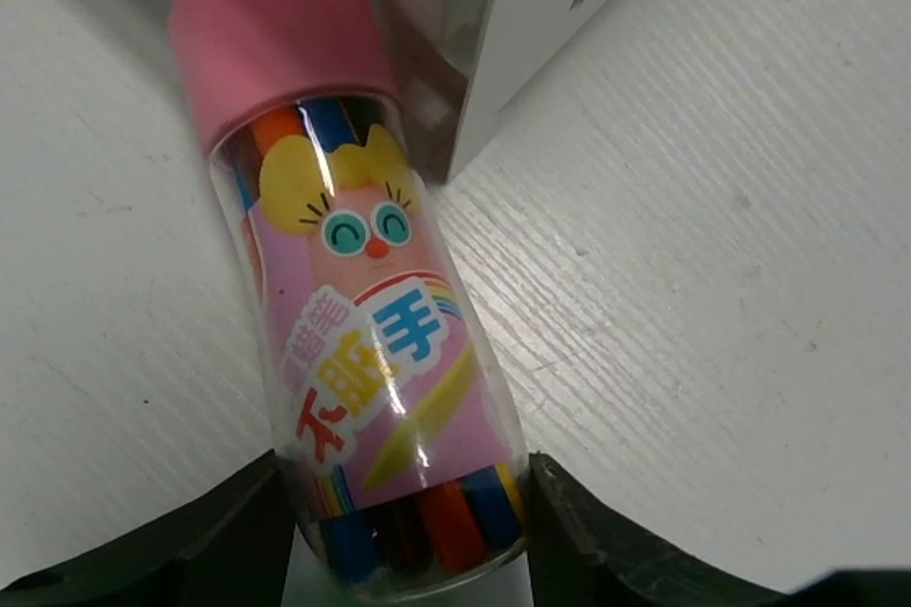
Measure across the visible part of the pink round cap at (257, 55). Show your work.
Real span ≈ 4.1 cm
Edges: (183, 77), (374, 21)
Apparent span = √((374 − 183)² + (77 − 21)²) = 199 px
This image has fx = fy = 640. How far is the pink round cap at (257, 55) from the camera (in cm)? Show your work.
Depth = focal length × real span / apparent span = 640 × 4.1 / 199 = 13.2 cm
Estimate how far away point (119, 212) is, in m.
0.153
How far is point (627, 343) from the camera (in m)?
0.160
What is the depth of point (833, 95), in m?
0.161
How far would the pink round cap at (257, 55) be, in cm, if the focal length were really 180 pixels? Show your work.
Depth = focal length × real span / apparent span = 180 × 4.1 / 199 = 3.7 cm
